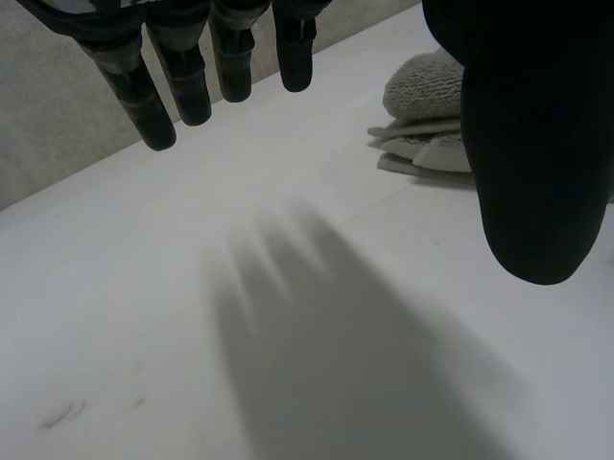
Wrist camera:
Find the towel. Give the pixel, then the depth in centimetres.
x=427, y=126, 25.4 cm
